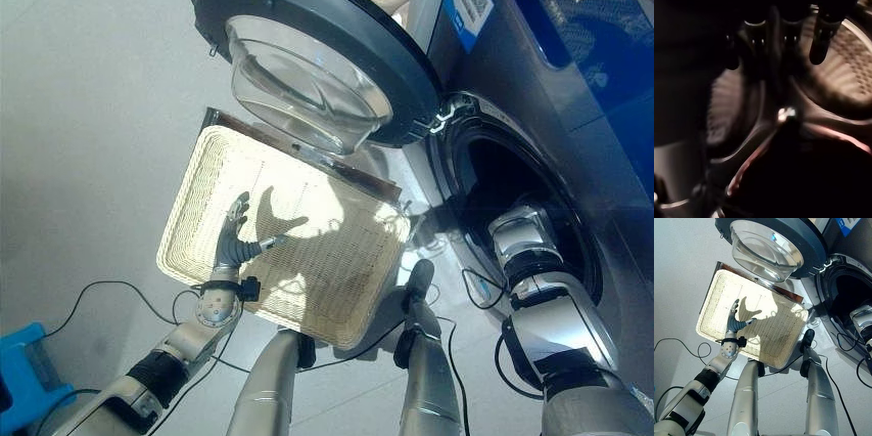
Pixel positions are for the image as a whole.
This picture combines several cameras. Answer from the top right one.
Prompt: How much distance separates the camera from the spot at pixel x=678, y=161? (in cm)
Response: It's about 9.1 centimetres away.

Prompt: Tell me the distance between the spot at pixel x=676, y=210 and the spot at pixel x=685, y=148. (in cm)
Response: ~3.8 centimetres

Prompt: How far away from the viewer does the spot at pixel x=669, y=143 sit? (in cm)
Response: 8.5 centimetres, roughly.

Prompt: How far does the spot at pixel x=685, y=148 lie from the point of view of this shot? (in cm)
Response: Somewhere near 9.0 centimetres.

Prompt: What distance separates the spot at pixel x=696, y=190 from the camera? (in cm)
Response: The depth is 10.4 centimetres.

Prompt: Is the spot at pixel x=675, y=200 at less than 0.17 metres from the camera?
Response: Yes

